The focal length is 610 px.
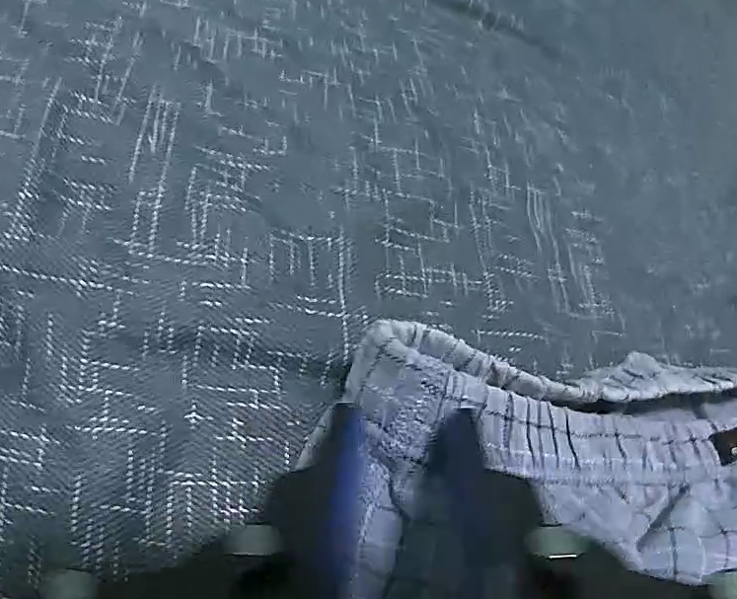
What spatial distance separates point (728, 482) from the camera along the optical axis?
0.560 ft

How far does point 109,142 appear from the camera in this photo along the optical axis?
0.153m

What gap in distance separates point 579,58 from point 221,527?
31.3 centimetres

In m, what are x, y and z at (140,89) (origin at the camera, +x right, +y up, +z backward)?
(-0.069, 0.062, -0.166)

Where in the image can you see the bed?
(103,103)

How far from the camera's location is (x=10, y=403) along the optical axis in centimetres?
11.5

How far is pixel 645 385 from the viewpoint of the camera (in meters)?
0.179

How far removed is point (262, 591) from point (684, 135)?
0.363 meters

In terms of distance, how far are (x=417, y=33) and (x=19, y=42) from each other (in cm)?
16.7

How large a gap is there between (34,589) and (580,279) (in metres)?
0.197

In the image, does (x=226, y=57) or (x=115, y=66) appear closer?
(x=115, y=66)

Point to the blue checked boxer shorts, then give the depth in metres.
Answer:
(685,478), 0.165 metres

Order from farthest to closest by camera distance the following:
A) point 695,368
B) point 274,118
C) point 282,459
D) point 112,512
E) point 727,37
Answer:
1. point 727,37
2. point 695,368
3. point 274,118
4. point 282,459
5. point 112,512

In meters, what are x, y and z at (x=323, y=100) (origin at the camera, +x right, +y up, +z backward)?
(-0.016, 0.067, -0.199)

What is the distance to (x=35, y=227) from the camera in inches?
5.25

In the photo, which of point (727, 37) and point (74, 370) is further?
point (727, 37)

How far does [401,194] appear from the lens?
0.193m

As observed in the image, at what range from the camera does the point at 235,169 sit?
169 millimetres

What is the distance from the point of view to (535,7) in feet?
1.092
